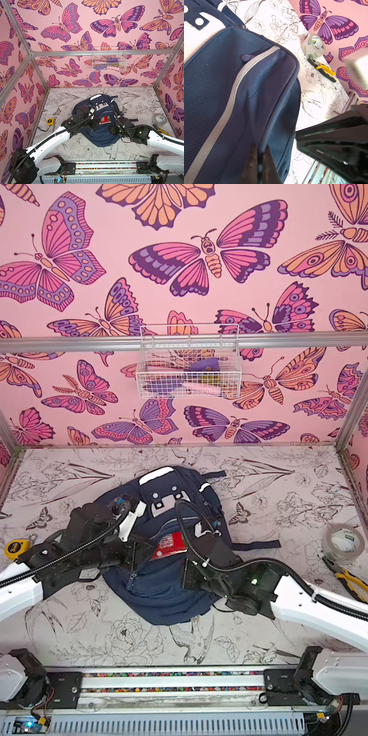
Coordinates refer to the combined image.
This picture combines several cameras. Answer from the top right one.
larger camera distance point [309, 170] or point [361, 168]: point [309, 170]
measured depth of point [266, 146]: 89 mm
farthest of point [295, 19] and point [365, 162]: point [295, 19]
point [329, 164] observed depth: 147 mm
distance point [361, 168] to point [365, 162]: 9 mm
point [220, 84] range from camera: 145 mm
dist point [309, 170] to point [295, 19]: 600 mm
